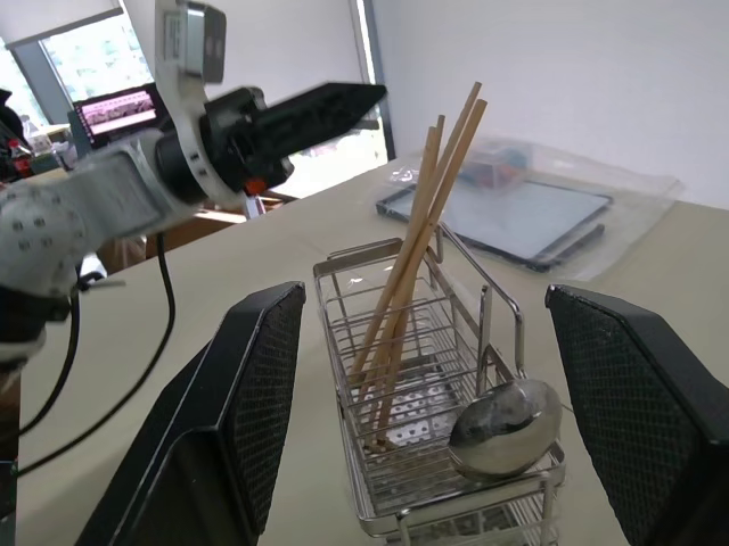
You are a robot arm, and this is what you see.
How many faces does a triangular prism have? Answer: Five faces
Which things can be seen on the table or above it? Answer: There is a wire basket holding chopsticks and a metal spoon, a flat dark-edged panel with a clear plastic bag, and a robot arm.
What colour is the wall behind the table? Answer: The wall is white.
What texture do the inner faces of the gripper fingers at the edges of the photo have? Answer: They have a fine, grid-like texture.
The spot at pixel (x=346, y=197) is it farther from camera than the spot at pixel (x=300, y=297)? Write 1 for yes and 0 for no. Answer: 1
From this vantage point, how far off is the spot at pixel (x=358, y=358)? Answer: ~308 mm
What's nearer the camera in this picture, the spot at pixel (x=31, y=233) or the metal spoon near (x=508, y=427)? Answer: the metal spoon near (x=508, y=427)
